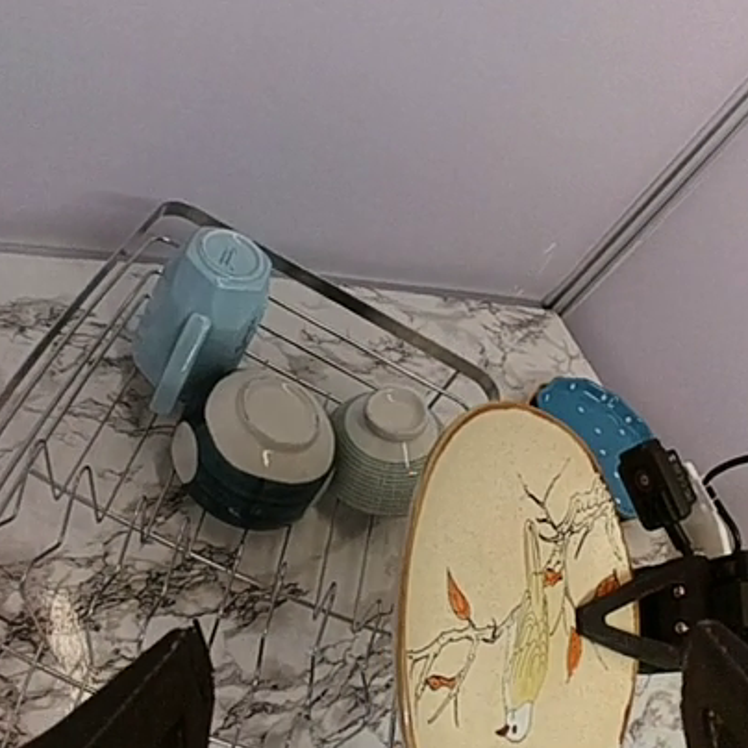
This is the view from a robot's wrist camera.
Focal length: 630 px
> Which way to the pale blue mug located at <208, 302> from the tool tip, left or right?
left
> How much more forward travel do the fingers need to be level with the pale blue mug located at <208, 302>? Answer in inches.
11.4 in
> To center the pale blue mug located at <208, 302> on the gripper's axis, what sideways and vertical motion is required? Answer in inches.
5.8 in to the left; 1.9 in down
